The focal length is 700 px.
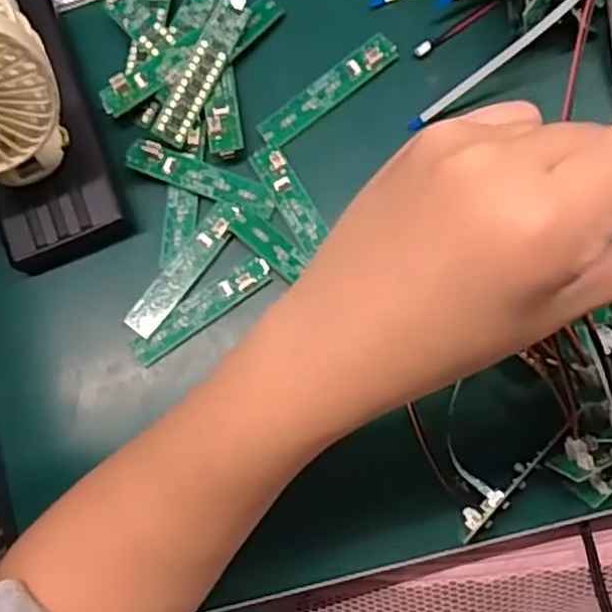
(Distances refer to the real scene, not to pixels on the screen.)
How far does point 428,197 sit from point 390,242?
0.050 feet

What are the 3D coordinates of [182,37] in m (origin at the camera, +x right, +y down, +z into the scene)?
(-0.068, -0.145, 0.401)

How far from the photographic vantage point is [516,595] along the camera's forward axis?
37.7 cm

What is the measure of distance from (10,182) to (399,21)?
222 mm

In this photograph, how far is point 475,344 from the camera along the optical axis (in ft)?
0.586

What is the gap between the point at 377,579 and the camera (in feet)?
1.280

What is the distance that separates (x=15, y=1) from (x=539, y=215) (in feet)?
1.112

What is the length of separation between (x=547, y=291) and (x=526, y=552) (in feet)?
0.837

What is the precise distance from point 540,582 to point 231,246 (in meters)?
0.249

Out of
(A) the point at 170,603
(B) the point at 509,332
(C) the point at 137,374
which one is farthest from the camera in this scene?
(C) the point at 137,374

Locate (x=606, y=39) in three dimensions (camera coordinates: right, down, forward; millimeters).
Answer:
(154, -135, 382)

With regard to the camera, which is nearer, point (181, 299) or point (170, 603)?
point (170, 603)

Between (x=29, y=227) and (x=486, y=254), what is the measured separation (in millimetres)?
281

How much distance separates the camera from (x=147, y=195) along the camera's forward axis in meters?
0.397

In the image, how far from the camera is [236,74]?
1.310ft

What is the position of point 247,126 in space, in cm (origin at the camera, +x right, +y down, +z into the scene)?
(-3.2, -9.6, 39.5)

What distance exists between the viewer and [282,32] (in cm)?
40.5

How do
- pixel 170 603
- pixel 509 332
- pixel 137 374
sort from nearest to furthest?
pixel 509 332 < pixel 170 603 < pixel 137 374

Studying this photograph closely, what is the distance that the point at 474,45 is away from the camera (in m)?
0.388

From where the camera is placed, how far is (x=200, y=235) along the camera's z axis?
1.247 ft

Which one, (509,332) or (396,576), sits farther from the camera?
(396,576)

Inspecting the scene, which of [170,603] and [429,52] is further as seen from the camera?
[429,52]

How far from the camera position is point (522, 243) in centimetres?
16.5
